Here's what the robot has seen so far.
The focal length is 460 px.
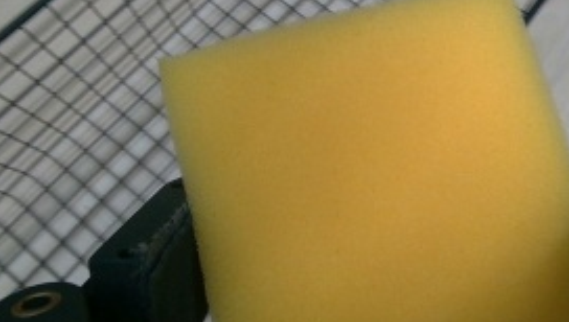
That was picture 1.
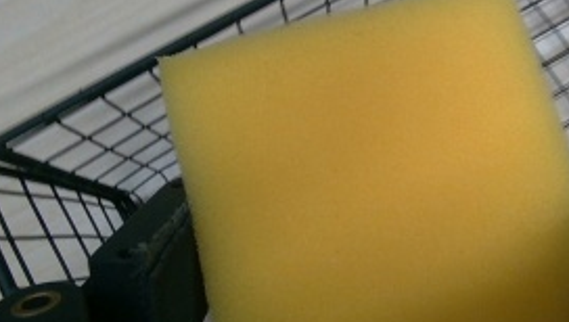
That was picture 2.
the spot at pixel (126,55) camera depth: 21 cm
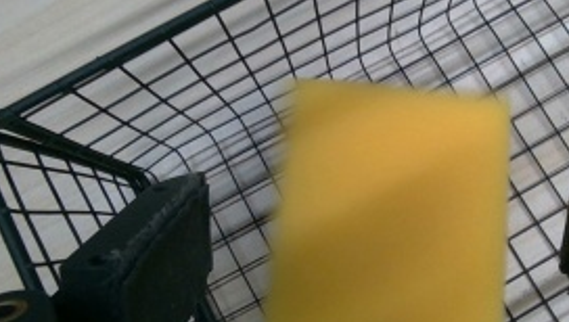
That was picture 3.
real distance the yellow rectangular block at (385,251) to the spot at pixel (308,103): 5 cm
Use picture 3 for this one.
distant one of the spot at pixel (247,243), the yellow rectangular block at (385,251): the spot at pixel (247,243)
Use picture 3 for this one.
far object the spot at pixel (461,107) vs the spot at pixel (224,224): the spot at pixel (224,224)
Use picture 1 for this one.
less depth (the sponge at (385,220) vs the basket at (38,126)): the sponge
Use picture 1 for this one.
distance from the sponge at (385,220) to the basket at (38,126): 23 cm
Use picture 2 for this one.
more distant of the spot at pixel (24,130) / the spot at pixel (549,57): the spot at pixel (549,57)
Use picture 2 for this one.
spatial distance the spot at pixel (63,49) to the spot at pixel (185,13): 5 cm
